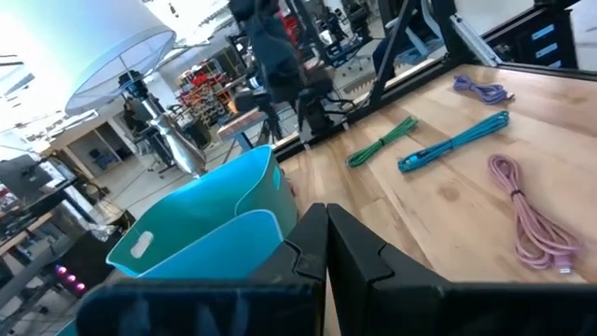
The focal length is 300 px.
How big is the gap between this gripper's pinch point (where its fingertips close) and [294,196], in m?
0.473

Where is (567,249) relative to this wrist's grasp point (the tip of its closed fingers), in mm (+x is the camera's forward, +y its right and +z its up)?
(129, 203, -44)

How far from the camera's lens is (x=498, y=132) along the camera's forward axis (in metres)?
0.423

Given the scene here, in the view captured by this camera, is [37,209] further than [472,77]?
Yes

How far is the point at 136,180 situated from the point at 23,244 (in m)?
2.424

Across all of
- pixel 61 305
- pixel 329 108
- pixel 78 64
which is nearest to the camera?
pixel 78 64

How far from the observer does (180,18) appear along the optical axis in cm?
474.9

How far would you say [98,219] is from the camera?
149.02 inches

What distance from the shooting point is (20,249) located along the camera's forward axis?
2939 mm

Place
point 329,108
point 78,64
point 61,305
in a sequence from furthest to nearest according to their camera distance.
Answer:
point 61,305, point 329,108, point 78,64

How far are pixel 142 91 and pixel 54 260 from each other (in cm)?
324.9

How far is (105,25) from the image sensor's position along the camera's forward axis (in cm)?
48.4

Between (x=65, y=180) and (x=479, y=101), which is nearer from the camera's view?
(x=479, y=101)

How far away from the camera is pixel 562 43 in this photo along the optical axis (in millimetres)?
687

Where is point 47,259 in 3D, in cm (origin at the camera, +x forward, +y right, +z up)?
(292.3, -248.0, -86.1)

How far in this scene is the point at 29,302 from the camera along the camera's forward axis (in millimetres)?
2824

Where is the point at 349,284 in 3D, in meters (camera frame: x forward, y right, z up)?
(0.076, 0.012, -0.029)

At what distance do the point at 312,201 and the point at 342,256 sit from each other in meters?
0.454

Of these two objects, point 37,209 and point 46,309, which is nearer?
point 46,309

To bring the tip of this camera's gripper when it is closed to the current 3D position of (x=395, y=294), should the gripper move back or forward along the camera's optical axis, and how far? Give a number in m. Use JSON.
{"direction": "back", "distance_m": 0.058}

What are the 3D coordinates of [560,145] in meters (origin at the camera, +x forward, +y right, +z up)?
(0.342, 0.297, 0.029)

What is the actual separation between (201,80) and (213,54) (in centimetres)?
47.9

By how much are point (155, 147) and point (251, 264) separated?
5800 millimetres

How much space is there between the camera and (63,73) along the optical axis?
0.479 metres

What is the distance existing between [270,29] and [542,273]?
0.449m

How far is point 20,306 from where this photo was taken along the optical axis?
277.3 centimetres

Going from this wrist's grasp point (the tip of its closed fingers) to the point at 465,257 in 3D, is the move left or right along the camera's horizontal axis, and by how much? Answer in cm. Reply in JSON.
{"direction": "right", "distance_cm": 14.7}
